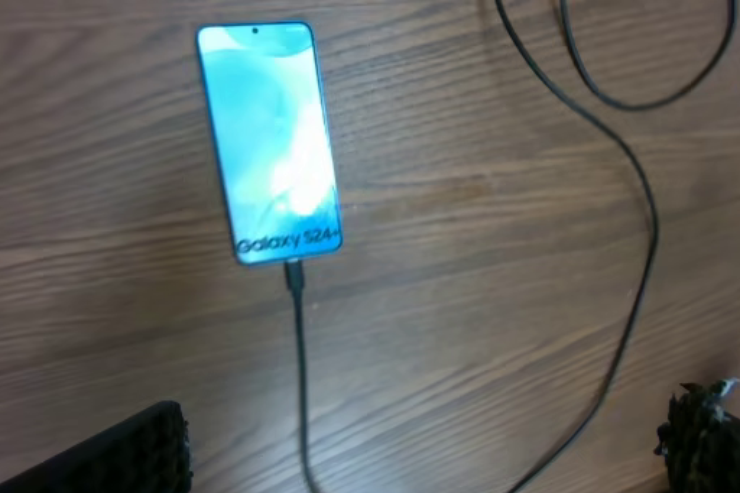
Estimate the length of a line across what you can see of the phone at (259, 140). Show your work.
Real size ~ 7.5 cm
Endpoints: (216, 148), (327, 129)
Size in the image = sqrt((327 - 216)**2 + (148 - 129)**2) = 113 px
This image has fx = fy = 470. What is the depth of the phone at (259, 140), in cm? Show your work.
Distance from the camera = focal length * real size / size in the image = 470 * 7.5 / 113 = 31.2 cm
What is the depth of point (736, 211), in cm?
45.9
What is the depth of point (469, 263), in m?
0.385
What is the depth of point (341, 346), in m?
0.364
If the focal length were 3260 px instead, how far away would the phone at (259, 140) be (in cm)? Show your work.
Distance from the camera = focal length * real size / size in the image = 3260 * 7.5 / 113 = 216.4 cm
